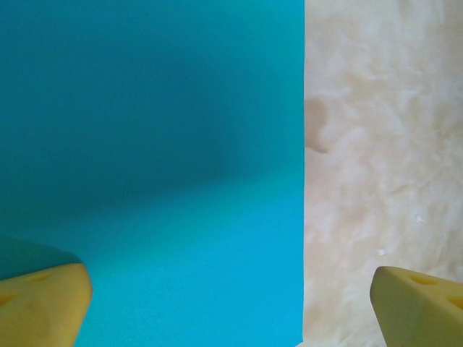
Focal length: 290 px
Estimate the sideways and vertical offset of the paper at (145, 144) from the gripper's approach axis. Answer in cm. 2.8 centimetres to the left; 3.9 centimetres up.
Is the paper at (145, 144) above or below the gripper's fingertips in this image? Above.
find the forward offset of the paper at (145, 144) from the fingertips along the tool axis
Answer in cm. Approximately 2.2 centimetres.
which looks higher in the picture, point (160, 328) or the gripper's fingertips The gripper's fingertips.
